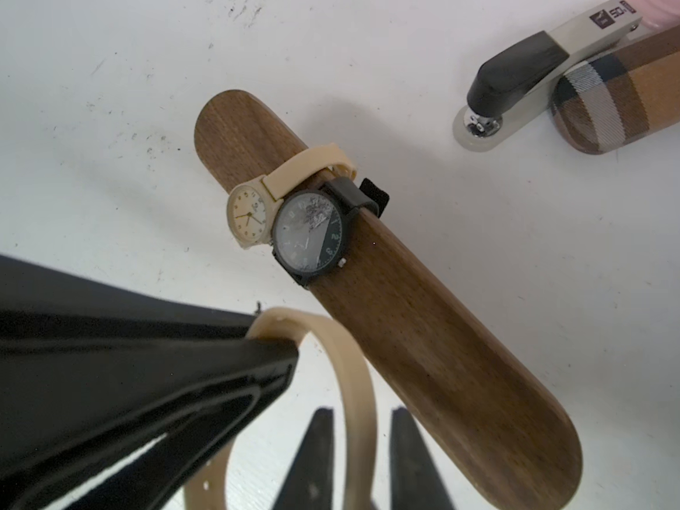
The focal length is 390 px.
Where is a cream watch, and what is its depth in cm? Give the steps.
Position in the image: (256, 199)
Opposite edges: (230, 230), (339, 149)
Span in the image = √((339 − 230)² + (230 − 149)²) = 136 px
Physical span ≈ 7.2 cm
Depth = focal length × physical span / span in the image = 390 × 7.2 / 136 = 20.6 cm
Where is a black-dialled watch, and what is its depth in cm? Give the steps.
Position in the image: (310, 232)
Opposite edges: (285, 269), (352, 181)
Span in the image = √((352 − 285)² + (269 − 181)²) = 111 px
Physical span ≈ 5.4 cm
Depth = focal length × physical span / span in the image = 390 × 5.4 / 111 = 19.0 cm
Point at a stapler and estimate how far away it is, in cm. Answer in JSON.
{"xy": [516, 77], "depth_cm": 24.7}
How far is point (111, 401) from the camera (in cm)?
6.2
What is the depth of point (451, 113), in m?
0.311
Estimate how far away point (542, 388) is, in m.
0.169
